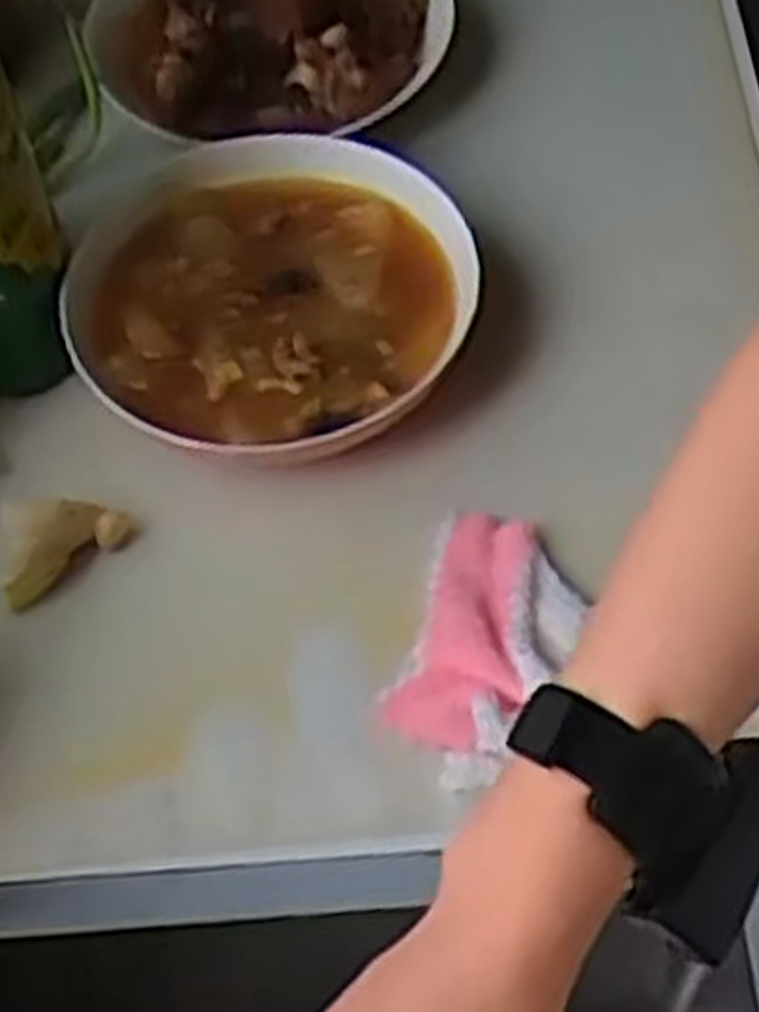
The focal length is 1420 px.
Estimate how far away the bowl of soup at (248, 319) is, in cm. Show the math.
Edge pixels: (60, 294), (482, 294)
Physical size ≈ 21.7 cm
Size in the image = 482 - 60 = 422 px
Distance from the camera = focal length * physical size / size in the image = 1420 * 21.7 / 422 = 73.0 cm
